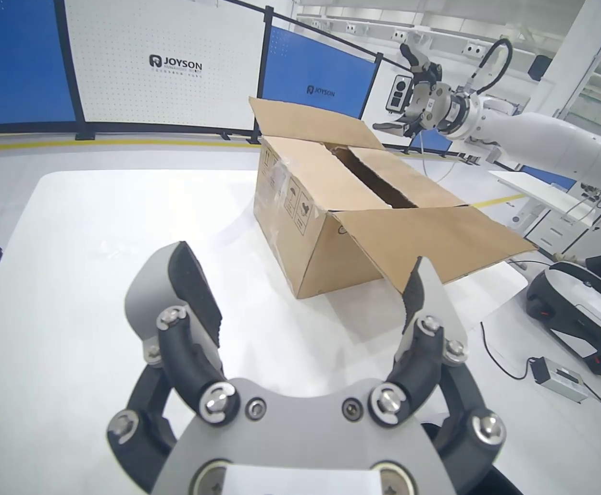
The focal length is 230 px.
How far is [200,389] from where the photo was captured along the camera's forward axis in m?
0.063

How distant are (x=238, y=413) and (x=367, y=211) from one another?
0.246 metres

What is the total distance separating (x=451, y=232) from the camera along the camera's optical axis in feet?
0.909

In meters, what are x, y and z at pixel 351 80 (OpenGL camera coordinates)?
(0.604, 1.990, -2.658)

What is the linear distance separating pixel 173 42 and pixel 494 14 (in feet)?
23.820

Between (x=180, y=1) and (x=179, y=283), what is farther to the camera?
(x=180, y=1)

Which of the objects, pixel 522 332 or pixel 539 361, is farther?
pixel 522 332

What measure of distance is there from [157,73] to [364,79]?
2253 millimetres

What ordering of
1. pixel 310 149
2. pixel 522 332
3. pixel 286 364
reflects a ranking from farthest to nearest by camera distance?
pixel 522 332
pixel 310 149
pixel 286 364

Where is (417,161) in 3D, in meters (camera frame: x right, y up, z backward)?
(1.969, 1.467, -3.801)

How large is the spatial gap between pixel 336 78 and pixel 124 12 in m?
1.989

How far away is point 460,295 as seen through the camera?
452 millimetres

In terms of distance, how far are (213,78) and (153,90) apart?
1.693 ft

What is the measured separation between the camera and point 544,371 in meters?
0.985

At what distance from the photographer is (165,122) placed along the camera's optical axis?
2.052 metres

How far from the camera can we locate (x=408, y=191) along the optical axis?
381 mm

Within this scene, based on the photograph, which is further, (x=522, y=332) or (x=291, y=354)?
(x=522, y=332)

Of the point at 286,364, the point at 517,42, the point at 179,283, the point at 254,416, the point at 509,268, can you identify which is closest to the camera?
the point at 254,416

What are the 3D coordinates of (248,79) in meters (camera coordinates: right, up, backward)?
(-0.501, 1.606, -2.143)

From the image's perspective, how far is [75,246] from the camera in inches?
13.06

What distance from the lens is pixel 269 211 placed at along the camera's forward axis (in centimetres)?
40.0

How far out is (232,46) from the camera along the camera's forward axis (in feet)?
6.262

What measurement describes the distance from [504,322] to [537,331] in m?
0.255
